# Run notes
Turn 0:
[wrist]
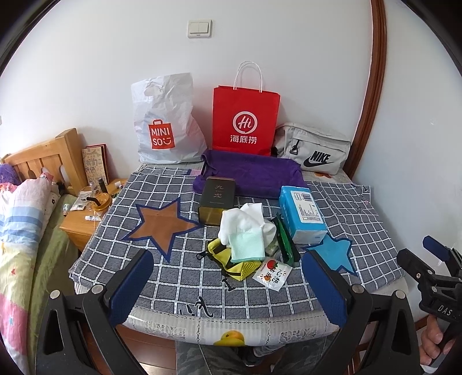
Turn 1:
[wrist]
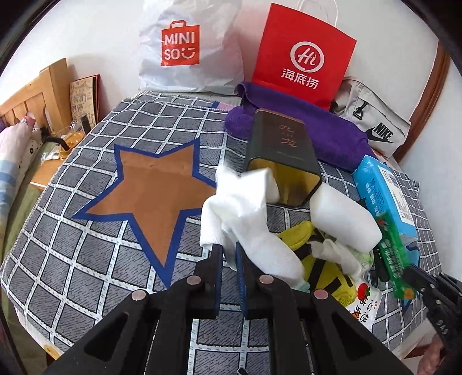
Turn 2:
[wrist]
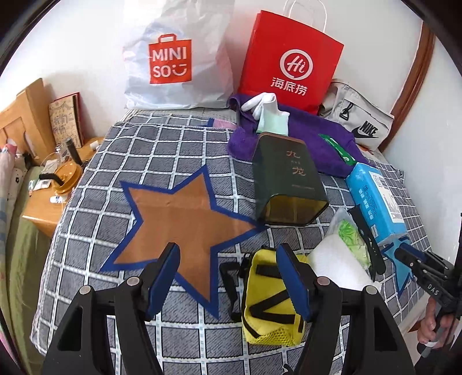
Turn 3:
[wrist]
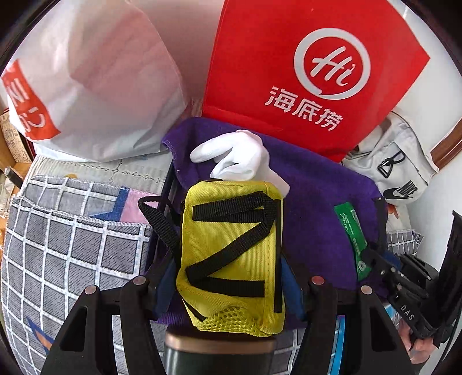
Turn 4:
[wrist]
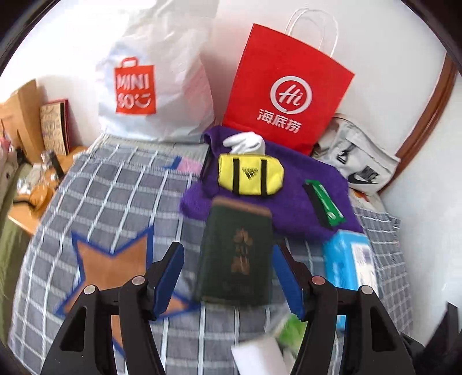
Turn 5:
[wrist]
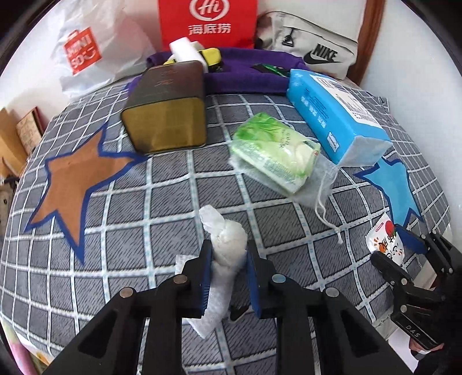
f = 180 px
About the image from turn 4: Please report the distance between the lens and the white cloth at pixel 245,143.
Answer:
0.327 m
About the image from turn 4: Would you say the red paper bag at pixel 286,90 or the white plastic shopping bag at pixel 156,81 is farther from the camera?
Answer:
the red paper bag
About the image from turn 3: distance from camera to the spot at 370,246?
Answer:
0.151 m
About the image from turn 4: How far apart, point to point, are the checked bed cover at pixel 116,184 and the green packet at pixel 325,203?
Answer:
0.406 m
